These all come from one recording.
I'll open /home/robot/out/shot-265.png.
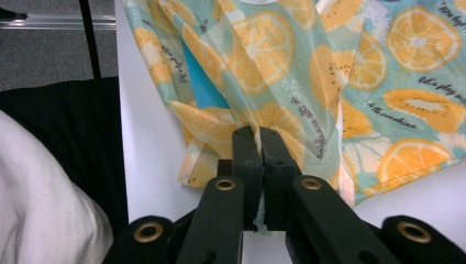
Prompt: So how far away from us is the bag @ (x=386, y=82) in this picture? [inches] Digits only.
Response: 6.7

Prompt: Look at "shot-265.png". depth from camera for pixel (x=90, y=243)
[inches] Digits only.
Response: 6.8

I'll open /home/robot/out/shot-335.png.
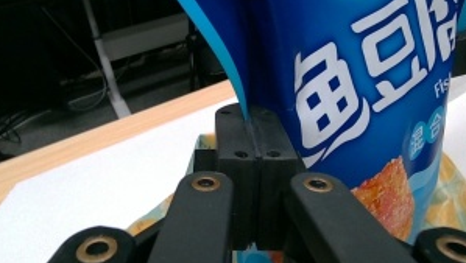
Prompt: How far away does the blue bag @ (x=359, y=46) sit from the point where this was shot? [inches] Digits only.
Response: 4.7

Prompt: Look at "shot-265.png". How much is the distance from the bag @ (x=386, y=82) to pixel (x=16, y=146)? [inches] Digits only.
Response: 11.5

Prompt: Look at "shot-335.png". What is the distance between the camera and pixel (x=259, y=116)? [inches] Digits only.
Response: 4.2

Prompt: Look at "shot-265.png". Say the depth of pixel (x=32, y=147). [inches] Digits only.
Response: 7.8

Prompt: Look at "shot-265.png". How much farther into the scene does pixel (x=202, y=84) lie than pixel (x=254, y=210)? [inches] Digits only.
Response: 2.4

